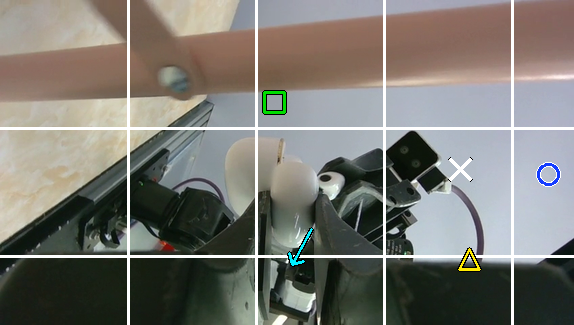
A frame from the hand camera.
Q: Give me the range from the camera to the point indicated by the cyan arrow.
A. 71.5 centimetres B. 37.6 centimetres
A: B
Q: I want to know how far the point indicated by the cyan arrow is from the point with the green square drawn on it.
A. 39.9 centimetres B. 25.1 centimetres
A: A
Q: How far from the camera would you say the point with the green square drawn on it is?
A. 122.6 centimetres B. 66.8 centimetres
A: B
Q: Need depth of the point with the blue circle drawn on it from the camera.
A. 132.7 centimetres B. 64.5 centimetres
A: B
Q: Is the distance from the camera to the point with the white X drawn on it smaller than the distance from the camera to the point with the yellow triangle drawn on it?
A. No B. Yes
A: B
